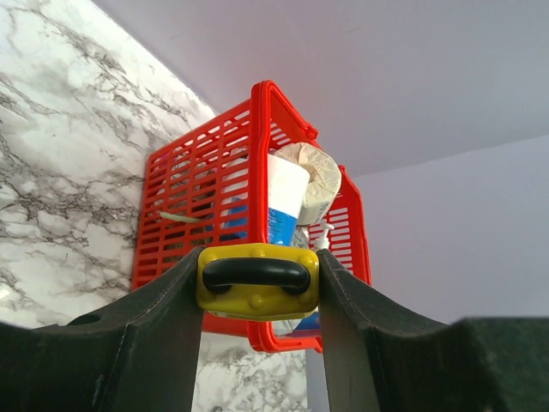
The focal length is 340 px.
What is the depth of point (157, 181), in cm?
49.1
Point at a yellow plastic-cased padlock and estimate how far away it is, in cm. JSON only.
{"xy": [252, 302], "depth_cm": 12.0}
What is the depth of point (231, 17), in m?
0.530
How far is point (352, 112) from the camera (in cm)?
76.6
